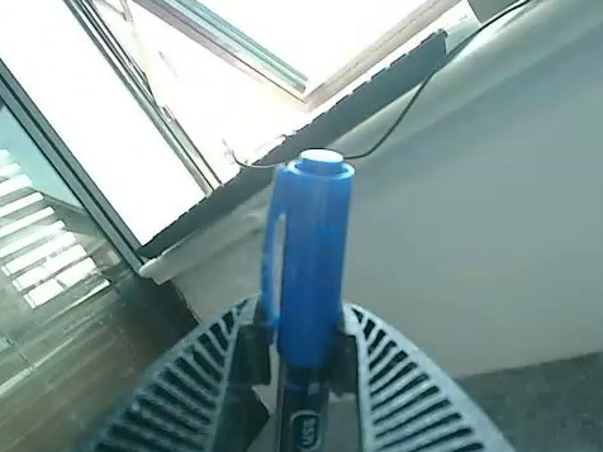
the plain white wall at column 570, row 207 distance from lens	42 cm
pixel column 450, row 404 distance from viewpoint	9 cm
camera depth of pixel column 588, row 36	35 cm
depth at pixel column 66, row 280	67 cm
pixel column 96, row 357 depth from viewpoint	66 cm
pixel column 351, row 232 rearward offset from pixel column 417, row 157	8 cm
